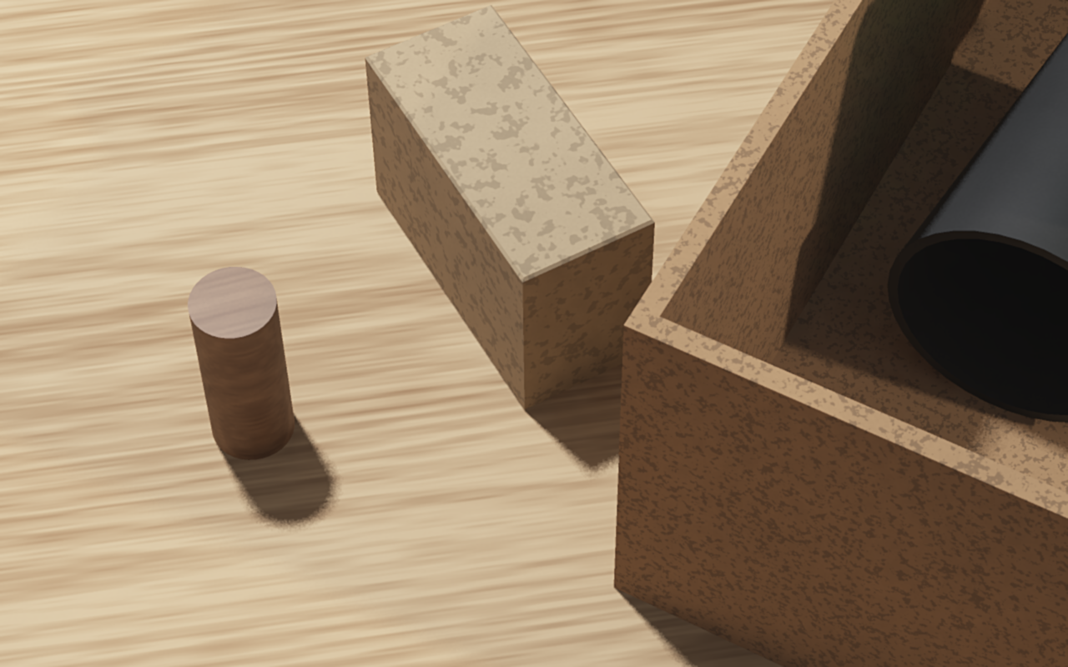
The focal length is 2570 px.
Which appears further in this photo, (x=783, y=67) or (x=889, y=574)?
(x=783, y=67)

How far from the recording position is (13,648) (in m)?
0.679

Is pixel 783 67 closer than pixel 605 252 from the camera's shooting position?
No

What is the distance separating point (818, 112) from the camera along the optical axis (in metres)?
0.656

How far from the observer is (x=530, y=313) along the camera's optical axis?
68.6cm

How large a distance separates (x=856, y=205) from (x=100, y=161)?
0.744 feet

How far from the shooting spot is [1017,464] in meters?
0.707

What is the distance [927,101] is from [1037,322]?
90 mm

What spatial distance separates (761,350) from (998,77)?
14.1 centimetres

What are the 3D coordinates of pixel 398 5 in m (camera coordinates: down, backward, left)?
(-0.104, -0.812, 0.043)

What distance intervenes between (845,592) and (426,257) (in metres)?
0.180

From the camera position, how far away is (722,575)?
25.78 inches

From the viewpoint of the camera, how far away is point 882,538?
0.604m

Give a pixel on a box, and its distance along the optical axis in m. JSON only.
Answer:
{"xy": [508, 203], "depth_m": 0.687}

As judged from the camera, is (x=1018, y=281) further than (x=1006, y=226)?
Yes

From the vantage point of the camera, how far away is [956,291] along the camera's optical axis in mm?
724

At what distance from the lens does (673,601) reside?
0.678 metres

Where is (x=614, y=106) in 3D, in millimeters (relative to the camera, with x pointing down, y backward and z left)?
(-70, -787, -25)
